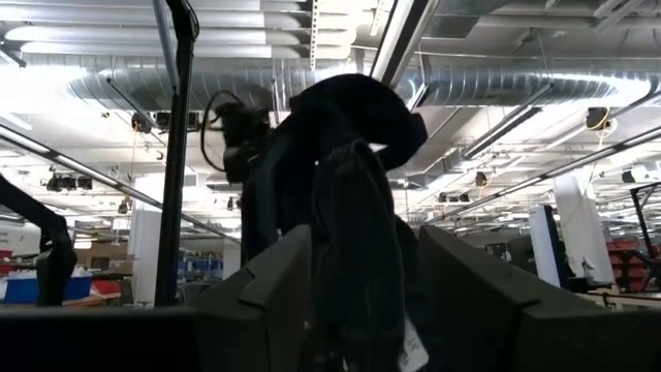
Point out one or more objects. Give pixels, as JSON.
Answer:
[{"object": "raised dark garment", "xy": [346, 208]}]

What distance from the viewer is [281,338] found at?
7.6cm

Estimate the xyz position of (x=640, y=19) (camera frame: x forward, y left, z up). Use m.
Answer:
(2.541, -2.390, 1.271)

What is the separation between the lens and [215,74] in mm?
2640

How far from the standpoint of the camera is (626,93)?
2826 mm

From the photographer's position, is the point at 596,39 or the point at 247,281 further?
the point at 596,39

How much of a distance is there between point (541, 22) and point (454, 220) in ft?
11.570

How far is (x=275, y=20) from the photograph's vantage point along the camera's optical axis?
7.373 ft

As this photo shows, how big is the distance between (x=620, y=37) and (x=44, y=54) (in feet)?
14.882

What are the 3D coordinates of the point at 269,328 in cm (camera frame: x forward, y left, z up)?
(6.5, 1.2, -2.8)

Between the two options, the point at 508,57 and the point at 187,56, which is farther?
the point at 508,57

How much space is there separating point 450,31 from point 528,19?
0.849 meters

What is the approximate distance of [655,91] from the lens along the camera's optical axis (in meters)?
2.820

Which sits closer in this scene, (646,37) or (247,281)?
(247,281)

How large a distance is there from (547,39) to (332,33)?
71.18 inches

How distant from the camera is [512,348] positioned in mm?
60

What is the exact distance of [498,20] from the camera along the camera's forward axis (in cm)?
236.2

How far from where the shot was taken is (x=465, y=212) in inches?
211.72
